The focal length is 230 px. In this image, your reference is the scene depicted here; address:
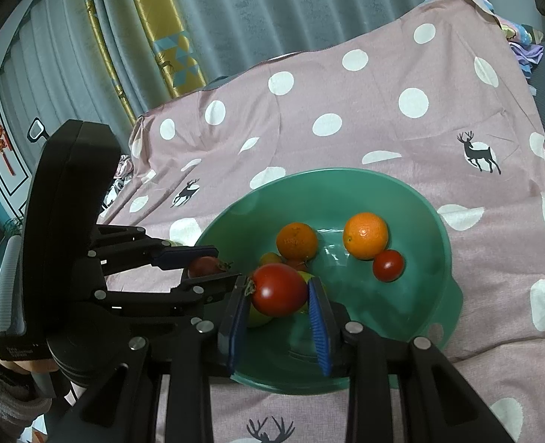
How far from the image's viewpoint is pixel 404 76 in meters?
0.36

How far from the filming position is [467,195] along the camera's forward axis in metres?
0.22

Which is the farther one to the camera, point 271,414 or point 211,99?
point 211,99

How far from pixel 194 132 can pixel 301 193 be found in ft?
1.70

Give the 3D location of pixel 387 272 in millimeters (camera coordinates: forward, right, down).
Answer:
(181, 101, 45)

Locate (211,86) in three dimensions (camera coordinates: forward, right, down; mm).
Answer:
(585, -184, -403)

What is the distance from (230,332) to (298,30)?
1067 millimetres

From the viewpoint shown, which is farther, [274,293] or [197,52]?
[197,52]

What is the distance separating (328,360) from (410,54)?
0.57 meters

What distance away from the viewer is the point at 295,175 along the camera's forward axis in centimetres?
23.9

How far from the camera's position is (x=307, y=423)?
11.9cm

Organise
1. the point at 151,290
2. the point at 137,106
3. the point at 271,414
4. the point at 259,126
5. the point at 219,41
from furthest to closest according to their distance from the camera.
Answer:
the point at 137,106, the point at 219,41, the point at 259,126, the point at 151,290, the point at 271,414

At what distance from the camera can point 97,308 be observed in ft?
0.27

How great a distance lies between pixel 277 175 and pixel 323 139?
138 mm

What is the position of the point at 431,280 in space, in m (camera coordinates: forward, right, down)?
(0.129, 0.111, 0.041)

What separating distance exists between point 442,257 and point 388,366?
0.302 feet

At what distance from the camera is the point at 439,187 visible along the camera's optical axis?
0.811 ft

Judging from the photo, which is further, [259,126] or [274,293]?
[259,126]

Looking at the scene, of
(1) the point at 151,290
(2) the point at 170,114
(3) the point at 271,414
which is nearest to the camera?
(3) the point at 271,414

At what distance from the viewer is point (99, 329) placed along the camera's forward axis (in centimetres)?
7.2

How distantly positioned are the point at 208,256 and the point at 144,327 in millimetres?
90

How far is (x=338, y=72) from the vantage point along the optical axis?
1.482 feet

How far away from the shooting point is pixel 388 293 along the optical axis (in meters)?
0.18
